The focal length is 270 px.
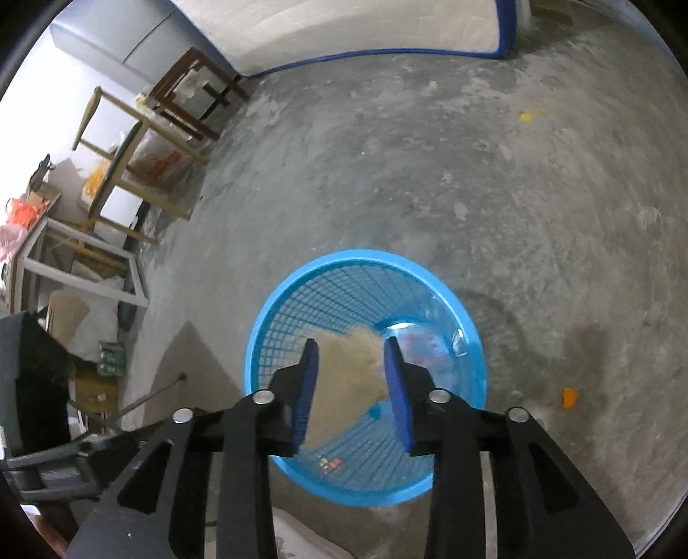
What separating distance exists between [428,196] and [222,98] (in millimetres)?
1341

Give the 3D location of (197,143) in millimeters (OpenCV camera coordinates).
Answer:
(-832, -755, 1096)

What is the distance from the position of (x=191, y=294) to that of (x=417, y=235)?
0.69 m

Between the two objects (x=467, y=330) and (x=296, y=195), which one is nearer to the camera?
(x=467, y=330)

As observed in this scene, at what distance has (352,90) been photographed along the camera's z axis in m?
0.64

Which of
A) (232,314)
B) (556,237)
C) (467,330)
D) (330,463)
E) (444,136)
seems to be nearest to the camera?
(467,330)

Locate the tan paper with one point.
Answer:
(348, 365)

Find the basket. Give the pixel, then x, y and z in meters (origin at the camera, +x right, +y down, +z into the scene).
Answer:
(423, 351), at (0.104, 0.099, 0.371)

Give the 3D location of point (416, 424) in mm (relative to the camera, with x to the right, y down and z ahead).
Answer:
(20, 43, 72)

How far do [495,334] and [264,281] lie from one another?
1.573 feet

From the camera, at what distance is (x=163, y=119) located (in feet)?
2.45

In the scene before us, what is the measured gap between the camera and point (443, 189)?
44.2 cm

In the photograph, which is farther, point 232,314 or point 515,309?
point 232,314

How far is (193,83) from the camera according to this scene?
725 millimetres

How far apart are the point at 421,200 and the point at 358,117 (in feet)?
1.09

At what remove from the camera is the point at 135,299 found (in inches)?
33.43

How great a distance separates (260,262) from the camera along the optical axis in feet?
1.99

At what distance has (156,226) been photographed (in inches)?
42.29

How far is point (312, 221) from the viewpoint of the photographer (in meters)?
0.56
